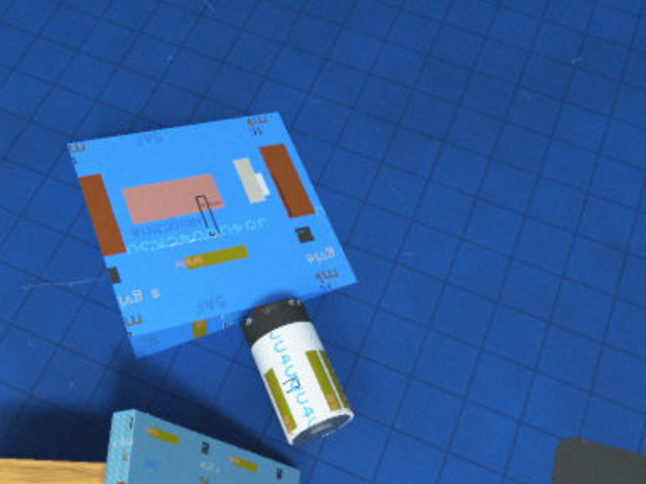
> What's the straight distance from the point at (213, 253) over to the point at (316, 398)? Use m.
0.096
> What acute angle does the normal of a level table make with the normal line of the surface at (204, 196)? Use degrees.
14
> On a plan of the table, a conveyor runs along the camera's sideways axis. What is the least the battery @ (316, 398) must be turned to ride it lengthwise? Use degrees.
66
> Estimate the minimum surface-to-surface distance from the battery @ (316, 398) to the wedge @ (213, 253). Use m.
0.008
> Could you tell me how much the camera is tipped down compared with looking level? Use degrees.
63
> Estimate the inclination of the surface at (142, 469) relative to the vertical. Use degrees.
38
